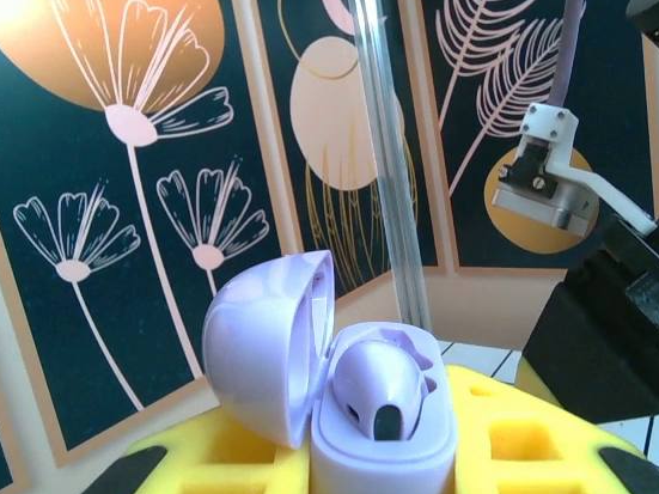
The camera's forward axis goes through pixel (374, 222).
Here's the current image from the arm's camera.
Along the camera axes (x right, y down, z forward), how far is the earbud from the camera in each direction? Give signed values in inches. (0.0, 0.9, 2.6)
